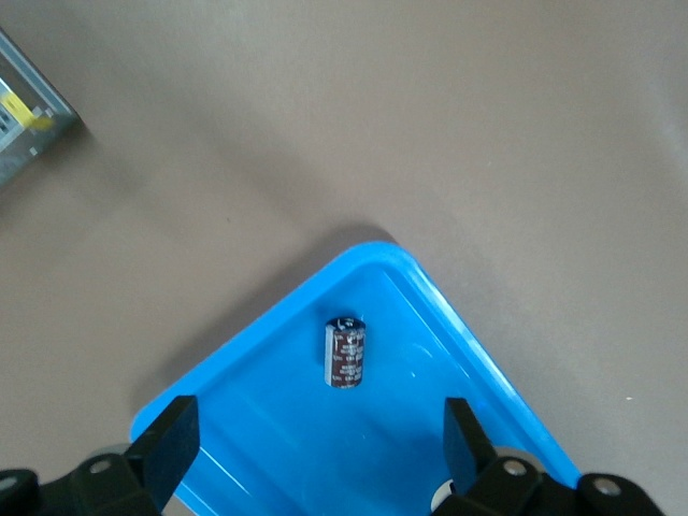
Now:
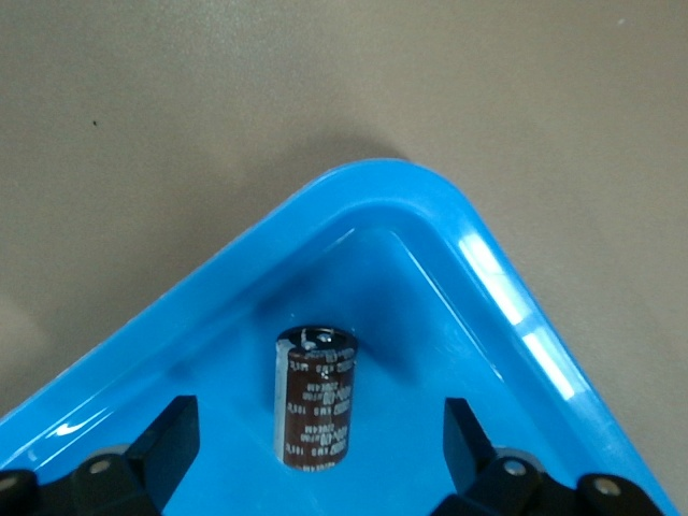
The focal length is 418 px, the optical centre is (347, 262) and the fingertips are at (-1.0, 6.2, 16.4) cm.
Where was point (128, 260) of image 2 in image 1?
[248, 288]
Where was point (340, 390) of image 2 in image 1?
[358, 348]
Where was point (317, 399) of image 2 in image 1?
[347, 352]
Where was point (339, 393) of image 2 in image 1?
[357, 350]
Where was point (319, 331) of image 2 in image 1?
[346, 320]
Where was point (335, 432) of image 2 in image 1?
[356, 369]
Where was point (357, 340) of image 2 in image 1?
[364, 324]
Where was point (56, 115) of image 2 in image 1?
[208, 215]
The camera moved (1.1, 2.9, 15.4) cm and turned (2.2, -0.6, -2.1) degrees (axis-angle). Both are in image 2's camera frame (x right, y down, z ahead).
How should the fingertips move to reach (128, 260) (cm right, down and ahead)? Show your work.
Same point in image 1: (248, 288)
Lens distortion: small
Without the rotation = (248, 288) rotated by (-2.2, 0.6, 2.1) degrees = (251, 300)
Shift in x = 251 − 128 = 123 px
Pixels from centre = 251 − 347 = -96 px
Depth = (focal length × move right − pixels from centre × move ahead) / shift = (418 × 1.1 − (-96) × 15.4) / 123 = (459.8 − (-1478.4)) / 123 = 1938.2 / 123 = 15.8 cm
Right of the camera = (x − centre x) × depth / focal length = (128 − 347) × 15.8 / 418 = -8.3 cm
Down from the camera = (y − centre y) × depth / focal length = (260 − 262) × 15.8 / 418 = -0.1 cm
Offset = (right, down, depth) − fingertips = (-8.3, -0.1, 15.8) − (-1.0, 6.2, 16.4) = (-7.3, -6.3, -0.6) cm
Between the fingers? no
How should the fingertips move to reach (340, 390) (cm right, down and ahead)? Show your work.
Same point in image 1: (358, 348)
Lens distortion: small
Without the rotation = (358, 348) rotated by (-2.2, 0.6, 2.1) degrees = (359, 365)
Shift in y = 365 − 390 = -25 px
Pixels from centre = 365 − 262 = 103 px
Depth = (focal length × move down − pixels from centre × move ahead) / shift = (418 × 2.9 − 103 × 15.4) / (-25) = (1212.2 − 1586.2) / (-25) = -374 / (-25) = 15.0 cm
Right of the camera = (x − centre x) × depth / focal length = (340 − 347) × 15.0 / 418 = -0.3 cm
Down from the camera = (y − centre y) × depth / focal length = (390 − 262) × 15.0 / 418 = 4.6 cm
Offset = (right, down, depth) − fingertips = (-0.3, 4.6, 15.0) − (-1.0, 6.2, 16.4) = (0.7, -1.6, -1.4) cm
Between the fingers? maybe
